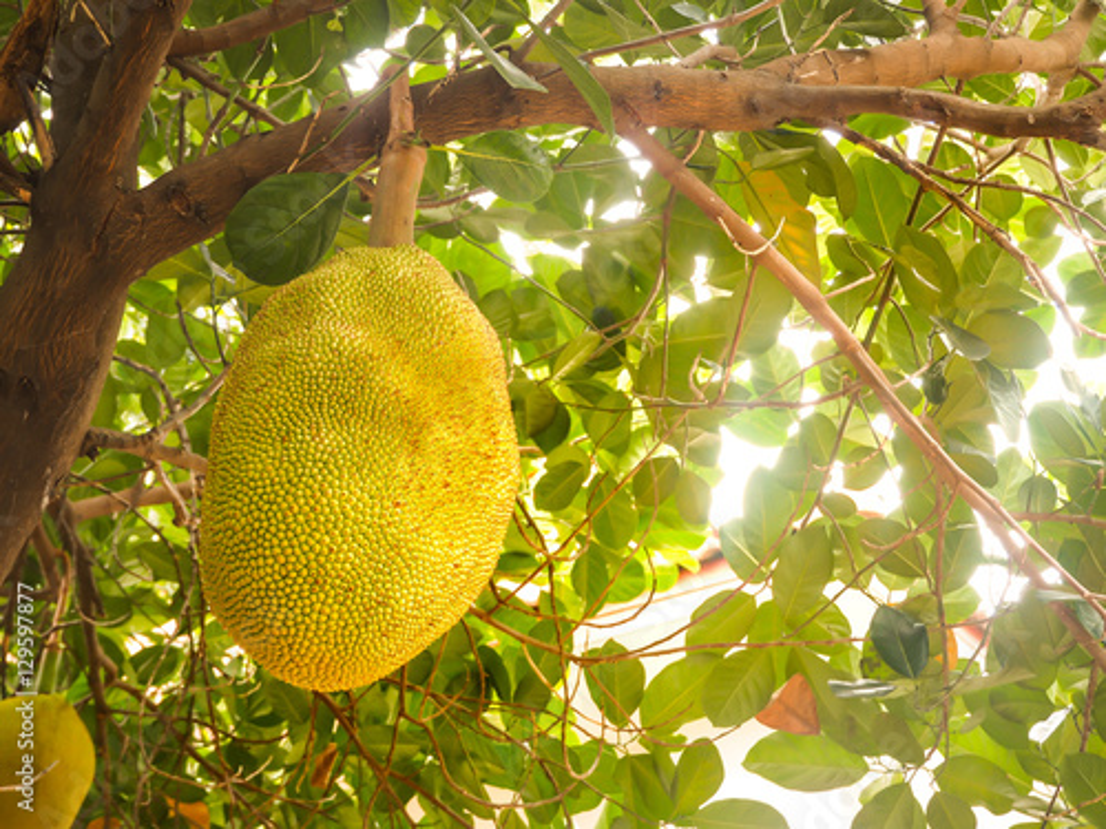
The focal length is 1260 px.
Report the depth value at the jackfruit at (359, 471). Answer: The camera is 100.0 cm from the jackfruit at (359, 471).
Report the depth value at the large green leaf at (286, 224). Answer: The camera is 107.4 cm from the large green leaf at (286, 224).
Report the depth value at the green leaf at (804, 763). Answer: The camera is 131.2 cm from the green leaf at (804, 763).
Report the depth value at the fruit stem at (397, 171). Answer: The camera is 114.5 cm from the fruit stem at (397, 171).
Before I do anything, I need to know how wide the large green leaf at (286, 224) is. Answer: Roughly 8.3 cm.
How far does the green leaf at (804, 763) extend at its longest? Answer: It's about 12.3 cm long.
